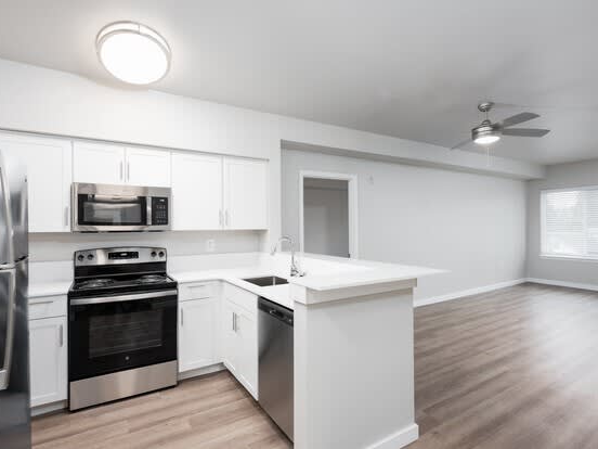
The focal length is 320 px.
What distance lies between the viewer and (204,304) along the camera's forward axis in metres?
2.89

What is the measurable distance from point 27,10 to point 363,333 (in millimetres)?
2750

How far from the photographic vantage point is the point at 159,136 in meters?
2.96

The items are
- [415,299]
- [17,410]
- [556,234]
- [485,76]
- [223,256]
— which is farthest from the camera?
[556,234]

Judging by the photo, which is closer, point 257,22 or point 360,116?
point 257,22

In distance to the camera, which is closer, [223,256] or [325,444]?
[325,444]

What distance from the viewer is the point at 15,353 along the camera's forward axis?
137 cm

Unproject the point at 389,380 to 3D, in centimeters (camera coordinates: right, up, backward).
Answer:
(56, -96, -198)

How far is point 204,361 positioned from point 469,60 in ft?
11.0

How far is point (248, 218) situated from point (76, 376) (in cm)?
198

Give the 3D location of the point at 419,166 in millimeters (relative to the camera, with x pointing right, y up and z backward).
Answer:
(2017, 969, -5341)

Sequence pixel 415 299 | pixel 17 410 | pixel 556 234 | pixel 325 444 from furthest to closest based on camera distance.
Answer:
pixel 556 234, pixel 415 299, pixel 325 444, pixel 17 410

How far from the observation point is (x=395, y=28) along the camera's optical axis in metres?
2.09

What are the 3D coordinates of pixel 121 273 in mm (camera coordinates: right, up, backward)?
(-1624, -452, -2883)

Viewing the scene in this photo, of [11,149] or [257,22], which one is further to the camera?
[11,149]

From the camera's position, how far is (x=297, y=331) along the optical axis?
68.6 inches

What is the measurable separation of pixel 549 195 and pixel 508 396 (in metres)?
6.31

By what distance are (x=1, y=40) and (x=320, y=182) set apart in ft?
15.1

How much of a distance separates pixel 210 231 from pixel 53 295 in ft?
5.02

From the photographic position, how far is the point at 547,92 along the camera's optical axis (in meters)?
3.10

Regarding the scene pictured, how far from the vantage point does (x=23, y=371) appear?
1475 millimetres

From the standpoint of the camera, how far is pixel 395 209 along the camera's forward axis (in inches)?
200

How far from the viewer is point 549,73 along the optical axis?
2706 mm
